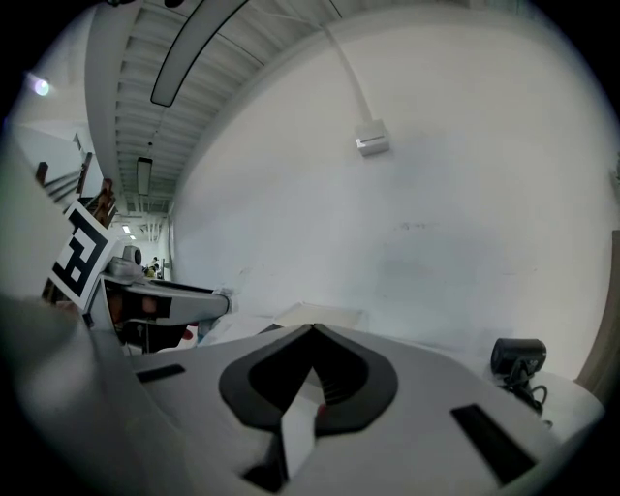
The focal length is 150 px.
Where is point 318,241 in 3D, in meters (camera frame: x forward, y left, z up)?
(0.482, -0.022, 0.026)

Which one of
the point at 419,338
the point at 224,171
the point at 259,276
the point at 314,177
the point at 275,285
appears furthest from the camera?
the point at 224,171

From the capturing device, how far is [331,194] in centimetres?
44.8

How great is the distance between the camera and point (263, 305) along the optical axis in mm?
654

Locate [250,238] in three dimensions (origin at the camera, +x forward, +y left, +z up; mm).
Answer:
(689, 302, 52)

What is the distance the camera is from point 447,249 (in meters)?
0.284

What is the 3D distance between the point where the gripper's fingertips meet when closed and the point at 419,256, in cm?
35.7

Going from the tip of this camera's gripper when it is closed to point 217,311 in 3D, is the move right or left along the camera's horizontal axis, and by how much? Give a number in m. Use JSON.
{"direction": "left", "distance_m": 0.092}

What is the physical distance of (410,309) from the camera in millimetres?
334

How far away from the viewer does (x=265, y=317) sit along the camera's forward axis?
2.141 feet

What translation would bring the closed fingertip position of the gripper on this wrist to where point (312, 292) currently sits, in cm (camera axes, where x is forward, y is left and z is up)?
(39.6, -1.0, -9.7)

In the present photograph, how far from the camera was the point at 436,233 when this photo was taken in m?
0.298

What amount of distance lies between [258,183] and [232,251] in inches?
16.42

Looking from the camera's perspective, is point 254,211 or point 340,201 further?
point 254,211

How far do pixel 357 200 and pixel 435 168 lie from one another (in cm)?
23.3

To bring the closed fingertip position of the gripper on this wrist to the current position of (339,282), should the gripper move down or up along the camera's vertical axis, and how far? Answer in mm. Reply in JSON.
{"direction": "down", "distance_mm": 50}

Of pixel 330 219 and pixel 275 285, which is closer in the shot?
pixel 330 219

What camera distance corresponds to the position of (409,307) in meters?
0.336

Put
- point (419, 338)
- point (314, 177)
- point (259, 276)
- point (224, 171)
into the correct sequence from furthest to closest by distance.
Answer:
point (224, 171) > point (259, 276) > point (314, 177) > point (419, 338)

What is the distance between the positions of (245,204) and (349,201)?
548mm

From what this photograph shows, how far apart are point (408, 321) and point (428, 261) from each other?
17.2 cm

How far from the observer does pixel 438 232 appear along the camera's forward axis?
29.5 centimetres

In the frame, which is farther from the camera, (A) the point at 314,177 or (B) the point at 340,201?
(A) the point at 314,177

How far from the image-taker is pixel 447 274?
285mm

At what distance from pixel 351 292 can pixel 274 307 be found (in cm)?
36.4

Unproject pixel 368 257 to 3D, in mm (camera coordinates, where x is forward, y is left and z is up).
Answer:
(395, -160, -22)

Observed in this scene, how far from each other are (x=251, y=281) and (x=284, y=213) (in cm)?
38.8
